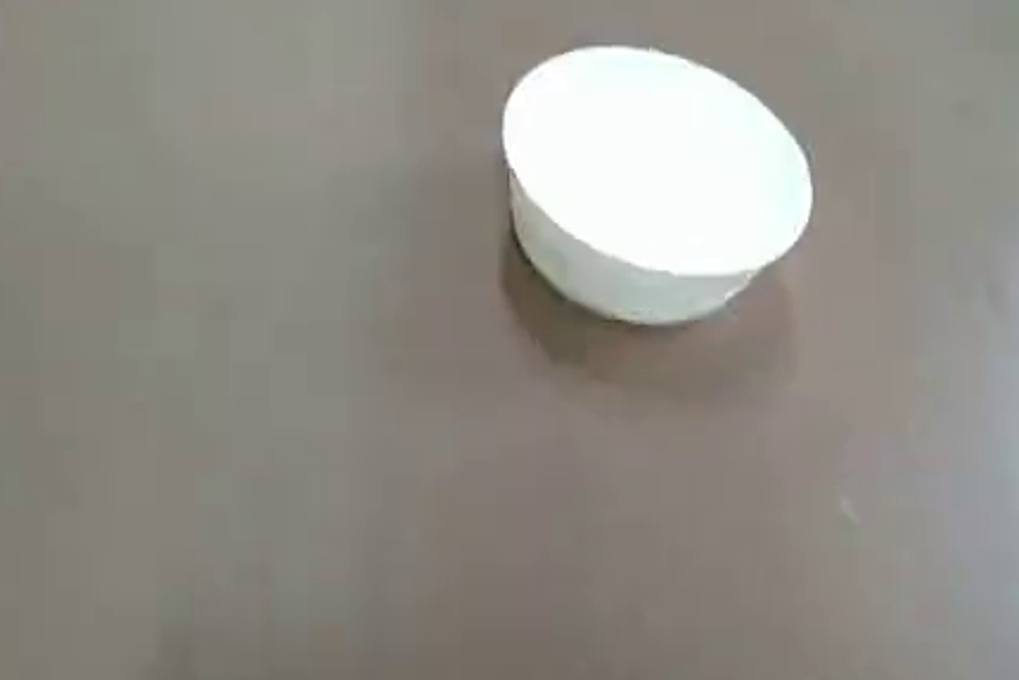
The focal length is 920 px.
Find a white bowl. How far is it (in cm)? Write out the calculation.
Pixel: (657, 183)
Opposite edges: (657, 50), (657, 325)
Span in the image = 325 - 50 = 275 px
Real span ≈ 11.1 cm
Distance = focal length * real span / span in the image = 920 * 11.1 / 275 = 37.1 cm
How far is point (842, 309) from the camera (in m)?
0.382
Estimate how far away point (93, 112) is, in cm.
35.0
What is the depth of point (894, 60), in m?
0.491
